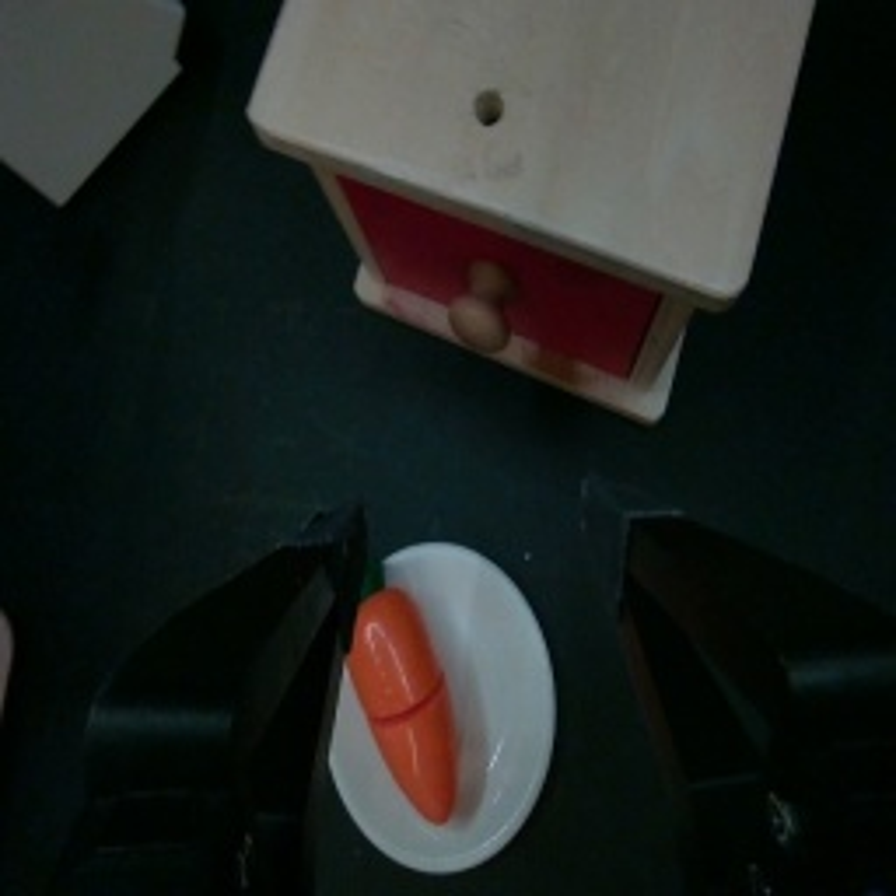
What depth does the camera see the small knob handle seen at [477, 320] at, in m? 0.201 meters
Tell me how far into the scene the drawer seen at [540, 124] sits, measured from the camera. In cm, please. 15.6 centimeters
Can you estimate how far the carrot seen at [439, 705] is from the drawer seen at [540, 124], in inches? 6.5 inches
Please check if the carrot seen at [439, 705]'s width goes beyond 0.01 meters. yes
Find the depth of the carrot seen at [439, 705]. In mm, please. 222 millimeters
